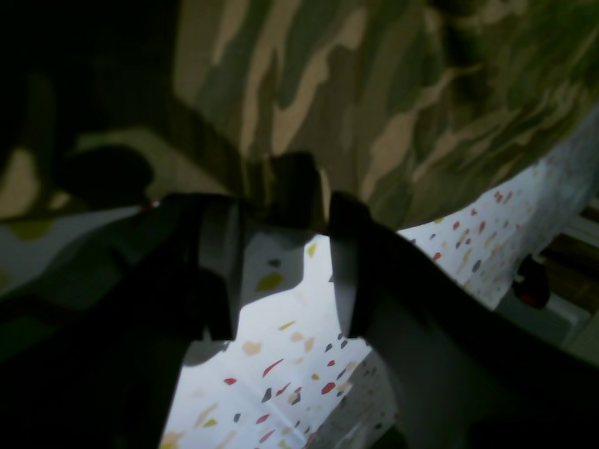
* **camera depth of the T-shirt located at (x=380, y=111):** 13.8 centimeters
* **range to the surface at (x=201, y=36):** 8.6 centimeters
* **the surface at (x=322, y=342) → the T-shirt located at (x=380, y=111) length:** 13.0 centimeters
